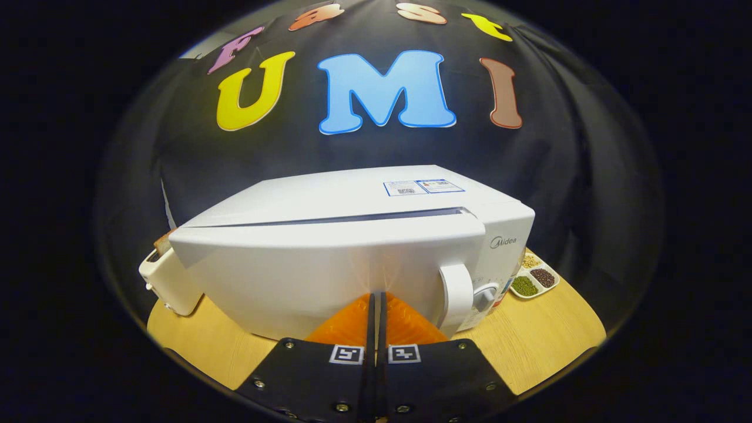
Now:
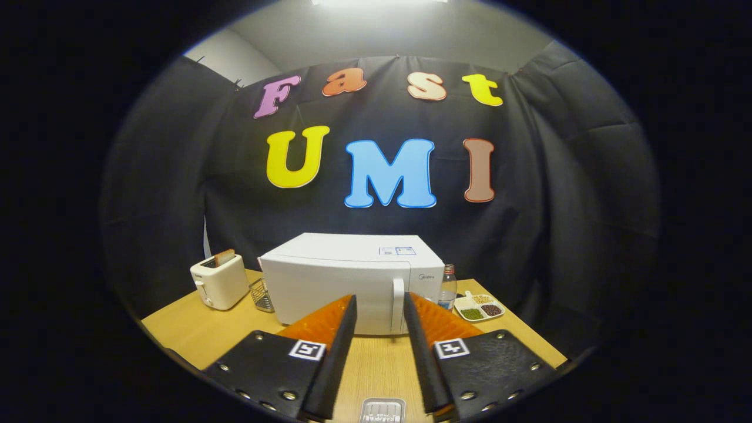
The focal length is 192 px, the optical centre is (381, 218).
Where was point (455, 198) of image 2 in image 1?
[477, 121]
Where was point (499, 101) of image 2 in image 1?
[508, 38]
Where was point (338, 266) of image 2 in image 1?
[293, 238]
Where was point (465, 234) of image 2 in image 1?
[494, 169]
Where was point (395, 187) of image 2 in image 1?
[394, 101]
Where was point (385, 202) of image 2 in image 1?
[381, 121]
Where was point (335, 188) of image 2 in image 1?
[304, 115]
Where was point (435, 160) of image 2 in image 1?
[446, 73]
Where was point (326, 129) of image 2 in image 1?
[291, 54]
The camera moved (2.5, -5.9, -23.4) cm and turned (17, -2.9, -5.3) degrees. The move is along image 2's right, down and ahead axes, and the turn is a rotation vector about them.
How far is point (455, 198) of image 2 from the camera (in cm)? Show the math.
Same point in image 1: (477, 121)
Lens distortion: too large to triangulate
Estimated depth ≈ 69.8 cm
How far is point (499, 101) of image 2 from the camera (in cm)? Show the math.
Same point in image 1: (508, 38)
Lens distortion: too large to triangulate
Estimated depth ≈ 62.3 cm
